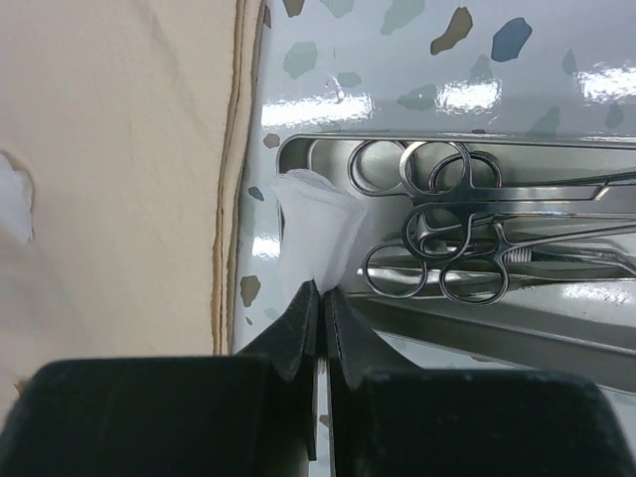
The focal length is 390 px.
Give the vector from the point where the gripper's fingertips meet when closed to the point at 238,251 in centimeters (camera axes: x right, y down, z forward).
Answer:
(-5.2, -1.3, 8.9)

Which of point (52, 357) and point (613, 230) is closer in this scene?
point (613, 230)

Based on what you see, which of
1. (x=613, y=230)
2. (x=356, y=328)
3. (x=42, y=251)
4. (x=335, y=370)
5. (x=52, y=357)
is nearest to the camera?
(x=335, y=370)

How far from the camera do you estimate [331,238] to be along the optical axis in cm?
13.6

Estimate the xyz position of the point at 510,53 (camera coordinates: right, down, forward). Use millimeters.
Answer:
(71, -74, 149)

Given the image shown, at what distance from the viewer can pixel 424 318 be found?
186 mm

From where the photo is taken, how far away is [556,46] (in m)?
0.14

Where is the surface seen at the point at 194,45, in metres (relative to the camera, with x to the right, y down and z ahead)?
(-0.068, -0.104, 0.201)

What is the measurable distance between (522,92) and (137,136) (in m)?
0.21

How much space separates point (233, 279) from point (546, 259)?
0.562ft

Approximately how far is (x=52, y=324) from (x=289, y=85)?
33.1 centimetres

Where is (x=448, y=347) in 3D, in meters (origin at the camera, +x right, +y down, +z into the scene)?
(0.054, 0.045, 0.171)

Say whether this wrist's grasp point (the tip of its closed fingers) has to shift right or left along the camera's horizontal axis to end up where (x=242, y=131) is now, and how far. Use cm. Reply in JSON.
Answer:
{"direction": "left", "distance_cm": 4.2}

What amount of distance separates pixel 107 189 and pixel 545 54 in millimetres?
264

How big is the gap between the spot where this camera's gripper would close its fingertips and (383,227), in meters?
0.05

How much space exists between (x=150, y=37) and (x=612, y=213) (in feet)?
0.78

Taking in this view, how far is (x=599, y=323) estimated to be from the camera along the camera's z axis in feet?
0.52

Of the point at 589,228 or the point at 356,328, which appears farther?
the point at 589,228

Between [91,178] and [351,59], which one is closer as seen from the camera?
[351,59]

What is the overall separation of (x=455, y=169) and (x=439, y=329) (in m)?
0.07

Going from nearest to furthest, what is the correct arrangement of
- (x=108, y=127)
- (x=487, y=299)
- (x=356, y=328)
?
(x=356, y=328)
(x=487, y=299)
(x=108, y=127)

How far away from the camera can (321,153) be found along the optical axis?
0.19 m

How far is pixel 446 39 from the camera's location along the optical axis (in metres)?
0.16

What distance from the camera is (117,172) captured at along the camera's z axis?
0.26m

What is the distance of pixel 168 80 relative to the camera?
0.21 metres

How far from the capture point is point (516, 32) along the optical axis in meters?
0.15

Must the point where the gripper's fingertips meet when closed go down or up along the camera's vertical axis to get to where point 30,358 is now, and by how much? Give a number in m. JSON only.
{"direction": "down", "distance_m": 0.101}
